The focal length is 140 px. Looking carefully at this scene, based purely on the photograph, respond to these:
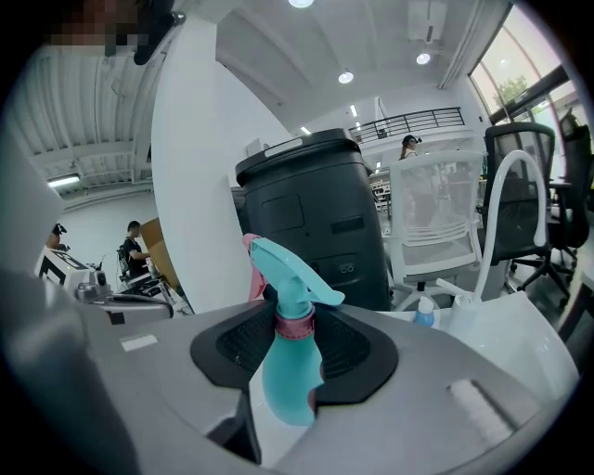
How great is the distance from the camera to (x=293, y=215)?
50.1cm

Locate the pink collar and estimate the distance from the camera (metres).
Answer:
(295, 323), 0.088 metres

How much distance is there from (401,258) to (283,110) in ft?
20.452

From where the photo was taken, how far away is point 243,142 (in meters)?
1.766

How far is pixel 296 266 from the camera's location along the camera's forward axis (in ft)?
0.308

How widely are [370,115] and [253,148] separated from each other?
206.94 inches

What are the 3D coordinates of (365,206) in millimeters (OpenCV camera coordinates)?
(235, -92, 460)

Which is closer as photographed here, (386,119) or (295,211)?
(295,211)

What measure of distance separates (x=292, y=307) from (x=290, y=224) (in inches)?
16.93

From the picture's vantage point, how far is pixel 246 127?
5.982 feet

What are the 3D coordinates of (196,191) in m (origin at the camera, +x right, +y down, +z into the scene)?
(-0.334, -0.134, 0.388)

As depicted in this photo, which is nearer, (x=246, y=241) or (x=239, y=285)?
(x=246, y=241)

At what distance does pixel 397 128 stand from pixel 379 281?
593.7 cm

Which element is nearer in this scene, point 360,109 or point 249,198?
point 249,198

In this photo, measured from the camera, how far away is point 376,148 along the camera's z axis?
13.478 ft

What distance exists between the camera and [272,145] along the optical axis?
7.097 feet

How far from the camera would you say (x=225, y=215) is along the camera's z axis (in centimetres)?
47.7

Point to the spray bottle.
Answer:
(286,371)

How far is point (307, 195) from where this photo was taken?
0.476 meters
